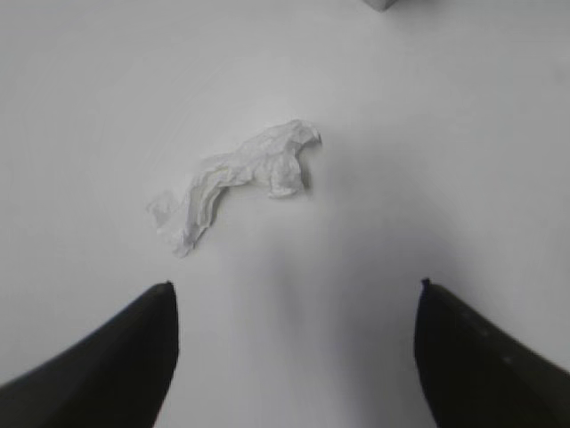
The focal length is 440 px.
Compared with the jaws, the stringy wad is off to the left.
The stringy wad lies ahead of the gripper tips, along the gripper axis, by 5 inches.
